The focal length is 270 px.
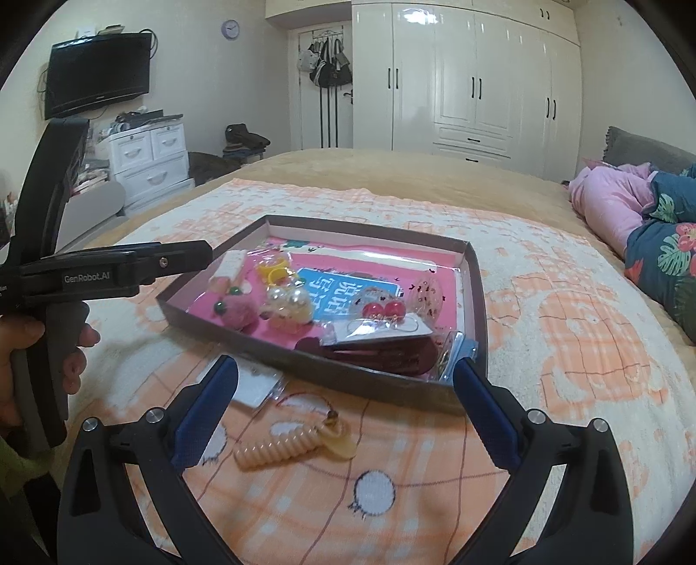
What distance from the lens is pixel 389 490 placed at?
12.5 centimetres

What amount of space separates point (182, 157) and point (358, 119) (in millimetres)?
1717

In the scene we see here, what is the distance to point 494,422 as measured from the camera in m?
0.069

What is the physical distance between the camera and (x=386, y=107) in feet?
6.970

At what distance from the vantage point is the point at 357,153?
4.409 ft

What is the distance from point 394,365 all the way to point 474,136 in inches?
103.05

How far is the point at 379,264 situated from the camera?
1.103ft

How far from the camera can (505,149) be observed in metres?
1.962

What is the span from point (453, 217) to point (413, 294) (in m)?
0.320

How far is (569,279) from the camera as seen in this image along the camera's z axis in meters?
0.304

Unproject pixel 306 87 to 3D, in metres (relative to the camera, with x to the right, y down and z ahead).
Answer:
(-0.481, -2.452, 2.606)

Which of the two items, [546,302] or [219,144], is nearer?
[546,302]

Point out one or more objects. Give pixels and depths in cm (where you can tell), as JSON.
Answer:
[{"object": "pink pompom", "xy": [237, 311], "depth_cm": 22.5}, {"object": "shallow brown box", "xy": [348, 373], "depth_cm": 17.1}, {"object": "bagged white earring card", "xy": [257, 384], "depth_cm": 18.1}, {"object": "beige spiral hair tie", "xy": [291, 443]}]

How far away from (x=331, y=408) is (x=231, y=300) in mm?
131

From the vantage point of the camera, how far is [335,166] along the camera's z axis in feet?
3.097

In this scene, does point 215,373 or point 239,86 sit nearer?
point 215,373

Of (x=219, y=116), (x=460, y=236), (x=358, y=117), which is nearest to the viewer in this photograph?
(x=460, y=236)

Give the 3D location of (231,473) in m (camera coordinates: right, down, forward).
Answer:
(-0.072, 0.119, 0.127)
